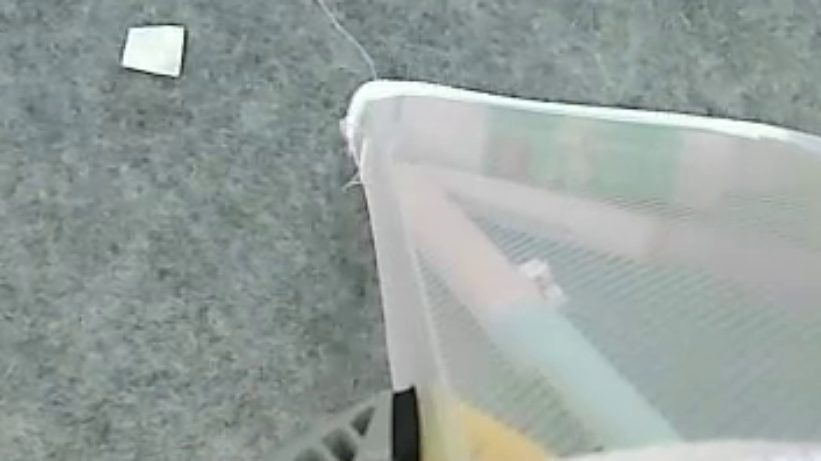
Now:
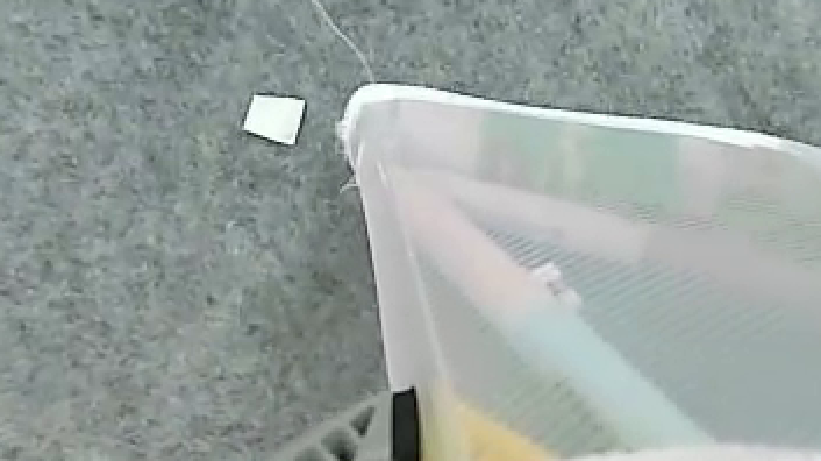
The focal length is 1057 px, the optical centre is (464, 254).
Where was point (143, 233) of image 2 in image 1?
[33, 188]
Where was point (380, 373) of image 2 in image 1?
[303, 302]
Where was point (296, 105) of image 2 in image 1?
[175, 33]
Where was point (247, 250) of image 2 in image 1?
[146, 192]
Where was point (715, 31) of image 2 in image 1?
out of view
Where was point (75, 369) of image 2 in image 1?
out of view
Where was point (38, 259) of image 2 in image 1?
out of view
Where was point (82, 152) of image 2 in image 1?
out of view
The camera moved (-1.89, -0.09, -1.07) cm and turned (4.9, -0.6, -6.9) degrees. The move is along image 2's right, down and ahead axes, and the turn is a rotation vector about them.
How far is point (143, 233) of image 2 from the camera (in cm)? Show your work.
Same point in image 1: (33, 188)
Lens distortion: small
Without the rotation = (33, 188) rotated by (-4.9, 0.6, 6.9) degrees = (53, 228)
Disparity in x = 53 - 143 = -90 px
Pixels from centre = 53 - 464 = -411 px
Depth = (focal length * move right - pixels from centre * move ahead) / disparity = (1057 * (-1.89) - (-411) * (-1.07)) / (-90) = (-1997.73 - 439.77) / (-90) = -2437.5 / (-90) = 27.1 cm
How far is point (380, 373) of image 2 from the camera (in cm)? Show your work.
Same point in image 1: (303, 302)
Lens distortion: small
Without the rotation = (303, 302) rotated by (-4.9, 0.6, 6.9) degrees = (303, 374)
Disparity in x = 303 - 380 = -77 px
Pixels from centre = 303 - 464 = -161 px
Depth = (focal length * move right - pixels from centre * move ahead) / disparity = (1057 * (-1.89) - (-161) * (-1.07)) / (-77) = (-1997.73 - 172.27) / (-77) = -2170 / (-77) = 28.2 cm
